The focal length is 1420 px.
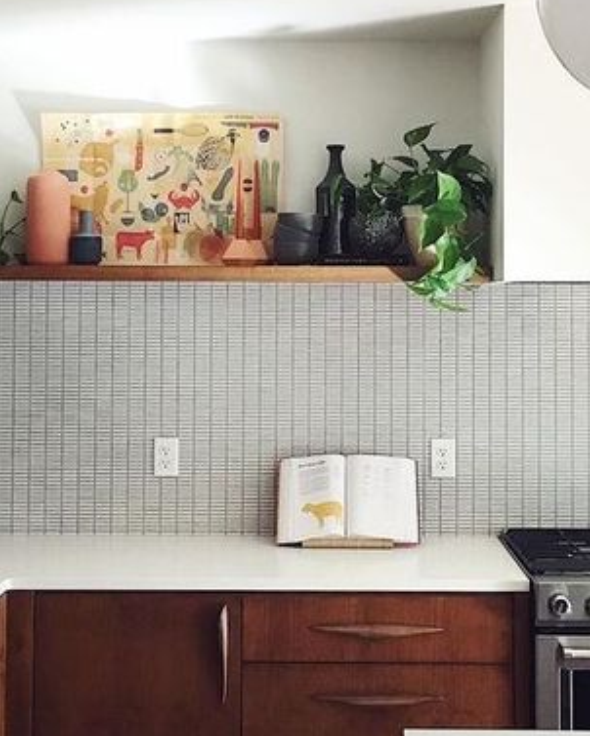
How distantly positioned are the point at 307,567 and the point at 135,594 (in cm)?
44

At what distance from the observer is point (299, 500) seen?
3894 millimetres

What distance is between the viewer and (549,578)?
3375 mm

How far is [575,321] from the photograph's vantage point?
4.03 meters

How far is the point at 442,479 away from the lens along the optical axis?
4039 millimetres

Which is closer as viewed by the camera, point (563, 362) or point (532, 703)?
point (532, 703)

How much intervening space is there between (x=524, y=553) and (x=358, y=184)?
115 cm

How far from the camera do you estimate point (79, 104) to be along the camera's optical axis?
4.04 m

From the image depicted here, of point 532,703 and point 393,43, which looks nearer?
point 532,703

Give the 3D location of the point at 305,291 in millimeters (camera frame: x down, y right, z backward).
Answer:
(-217, 31, -4040)

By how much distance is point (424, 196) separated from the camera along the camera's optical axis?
12.2ft

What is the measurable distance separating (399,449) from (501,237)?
0.73 metres

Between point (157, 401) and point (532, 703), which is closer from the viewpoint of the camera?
point (532, 703)

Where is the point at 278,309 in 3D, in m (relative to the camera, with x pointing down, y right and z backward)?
(-0.17, -0.05, -4.04)

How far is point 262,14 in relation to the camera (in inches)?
145

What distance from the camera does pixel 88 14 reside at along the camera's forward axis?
147 inches

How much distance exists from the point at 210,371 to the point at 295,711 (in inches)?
40.6

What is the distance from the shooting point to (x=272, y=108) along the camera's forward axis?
13.3 ft

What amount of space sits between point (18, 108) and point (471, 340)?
4.77 feet

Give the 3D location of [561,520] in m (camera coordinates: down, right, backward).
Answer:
(0.43, 0.76, -4.04)

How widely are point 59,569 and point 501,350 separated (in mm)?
1390
